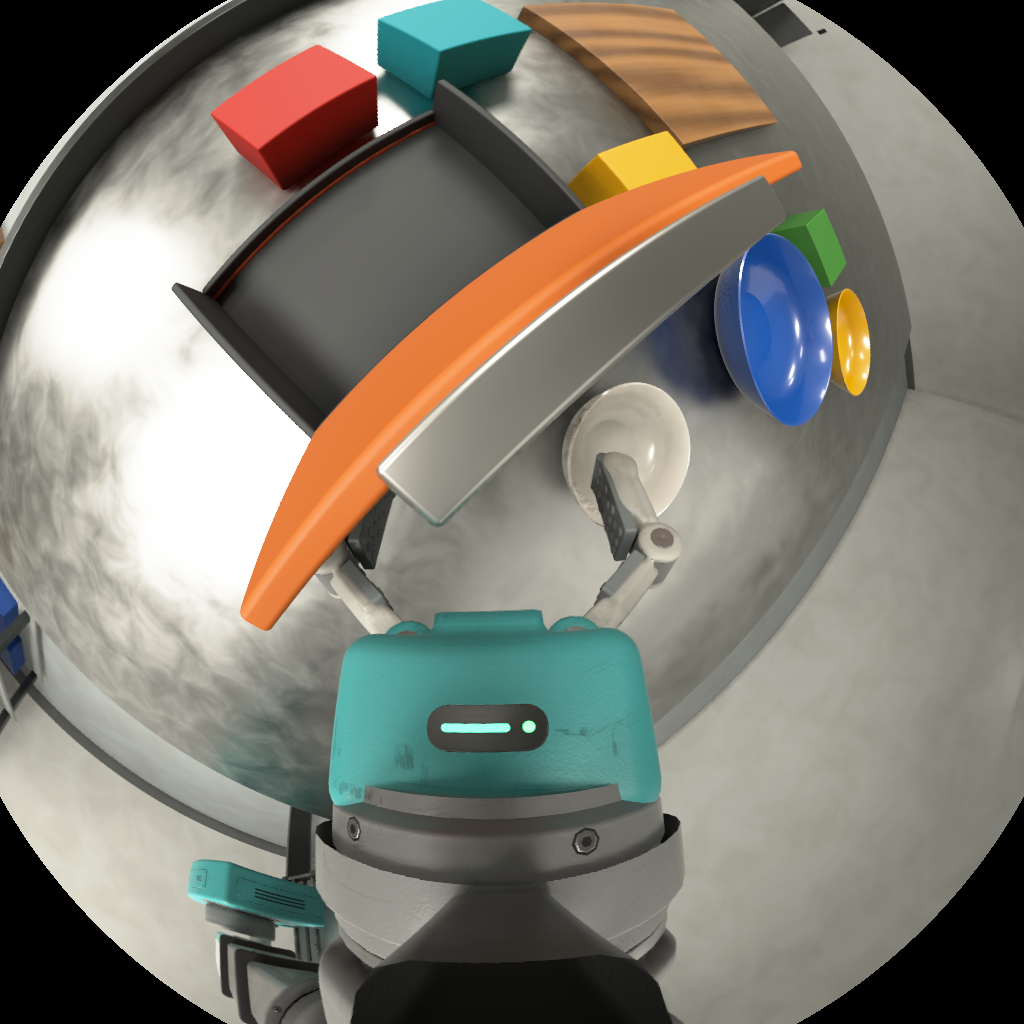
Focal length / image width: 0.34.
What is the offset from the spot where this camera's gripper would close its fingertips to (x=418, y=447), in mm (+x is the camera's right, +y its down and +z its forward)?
(-7, 4, -66)

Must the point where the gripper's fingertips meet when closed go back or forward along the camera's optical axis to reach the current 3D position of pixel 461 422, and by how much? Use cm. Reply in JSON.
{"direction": "back", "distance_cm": 6.6}

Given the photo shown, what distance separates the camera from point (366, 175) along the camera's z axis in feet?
0.500

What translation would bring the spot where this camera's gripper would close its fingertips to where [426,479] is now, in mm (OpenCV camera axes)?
(-7, 9, -64)

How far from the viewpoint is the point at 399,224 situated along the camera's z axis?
0.576ft

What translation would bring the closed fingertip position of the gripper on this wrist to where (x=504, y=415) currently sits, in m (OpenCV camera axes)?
(0.006, -0.001, -0.064)

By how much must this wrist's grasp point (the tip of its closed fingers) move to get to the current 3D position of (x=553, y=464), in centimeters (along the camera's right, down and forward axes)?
(4.0, -2.3, 15.5)

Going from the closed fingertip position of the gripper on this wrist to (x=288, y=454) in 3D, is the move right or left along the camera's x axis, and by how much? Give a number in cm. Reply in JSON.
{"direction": "left", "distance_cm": 15.2}

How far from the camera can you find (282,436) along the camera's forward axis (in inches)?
8.24

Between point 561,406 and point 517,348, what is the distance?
0.012 m

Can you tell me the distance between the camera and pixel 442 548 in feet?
0.894

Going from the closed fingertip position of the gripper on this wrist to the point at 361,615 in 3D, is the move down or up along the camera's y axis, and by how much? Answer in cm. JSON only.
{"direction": "down", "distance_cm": 3.9}

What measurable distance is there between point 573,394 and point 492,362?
1.5 cm

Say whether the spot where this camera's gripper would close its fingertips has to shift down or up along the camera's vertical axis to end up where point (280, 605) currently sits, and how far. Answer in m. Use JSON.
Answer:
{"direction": "down", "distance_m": 0.032}

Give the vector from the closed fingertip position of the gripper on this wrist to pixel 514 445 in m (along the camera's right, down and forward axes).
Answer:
(0.007, 0.003, -0.062)

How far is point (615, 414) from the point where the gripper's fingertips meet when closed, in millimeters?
182

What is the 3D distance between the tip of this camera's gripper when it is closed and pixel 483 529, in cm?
16.1

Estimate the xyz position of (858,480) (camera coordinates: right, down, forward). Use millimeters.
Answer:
(3082, -280, 2054)

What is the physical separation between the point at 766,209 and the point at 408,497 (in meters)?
0.116

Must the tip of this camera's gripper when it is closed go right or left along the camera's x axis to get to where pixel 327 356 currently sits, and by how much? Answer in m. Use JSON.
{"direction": "left", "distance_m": 0.115}
